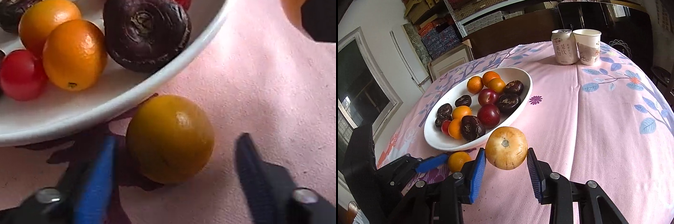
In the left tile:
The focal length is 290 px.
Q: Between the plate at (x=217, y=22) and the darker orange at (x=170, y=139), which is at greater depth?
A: plate
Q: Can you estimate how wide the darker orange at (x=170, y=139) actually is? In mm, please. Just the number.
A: 35
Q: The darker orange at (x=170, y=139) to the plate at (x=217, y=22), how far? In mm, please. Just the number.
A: 59
